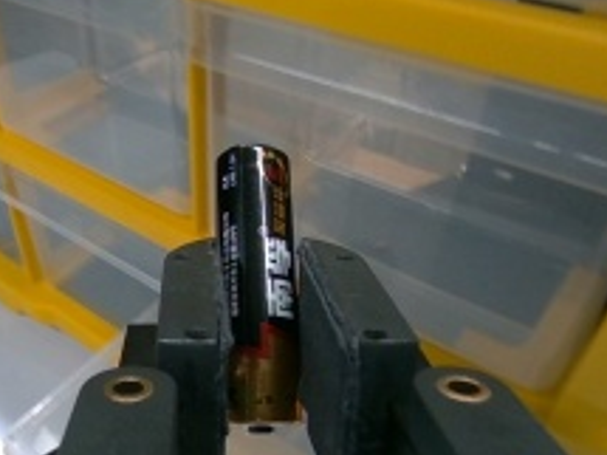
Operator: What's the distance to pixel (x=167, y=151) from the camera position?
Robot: 8.0 in
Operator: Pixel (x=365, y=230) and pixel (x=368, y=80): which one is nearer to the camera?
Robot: pixel (x=368, y=80)
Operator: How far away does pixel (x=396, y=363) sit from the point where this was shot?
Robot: 2.7 in
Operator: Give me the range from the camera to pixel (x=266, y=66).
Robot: 5.9 in
